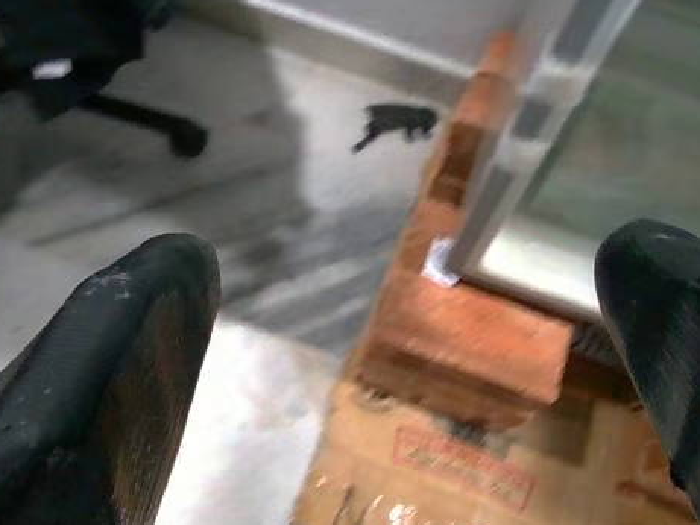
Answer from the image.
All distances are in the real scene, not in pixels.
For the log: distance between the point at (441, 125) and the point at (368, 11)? Roughly 8.5 inches.
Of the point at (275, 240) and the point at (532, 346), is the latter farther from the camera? no
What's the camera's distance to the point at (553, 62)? Somewhere near 14.8 inches.
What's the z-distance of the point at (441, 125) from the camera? Roughly 39.7 inches from the viewpoint.
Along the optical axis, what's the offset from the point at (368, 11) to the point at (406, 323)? Approximately -10.5 inches.
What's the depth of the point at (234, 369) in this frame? About 32.3 inches from the camera.
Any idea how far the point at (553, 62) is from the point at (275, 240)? Straight line: 23.0 inches.
